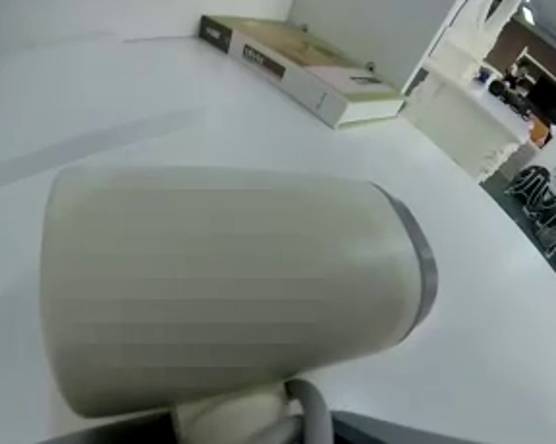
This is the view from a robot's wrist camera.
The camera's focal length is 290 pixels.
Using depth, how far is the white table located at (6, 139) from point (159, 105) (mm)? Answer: The direct distance between the white table located at (6, 139) and point (159, 105) works out to 109 mm.
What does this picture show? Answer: A pale, rounded object with a grey rim at one end is seen close up above a white surface, with a thick book lying behind it and a cluttered room in the far corner.
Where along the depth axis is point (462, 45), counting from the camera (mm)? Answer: The camera sees point (462, 45) at a depth of 910 mm.
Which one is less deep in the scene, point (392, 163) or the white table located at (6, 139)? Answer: Comparing point (392, 163) with the white table located at (6, 139), the nearer to the camera is the white table located at (6, 139).
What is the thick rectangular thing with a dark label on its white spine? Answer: A book
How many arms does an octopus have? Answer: Eight
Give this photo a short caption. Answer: Close-up over a white tabletop
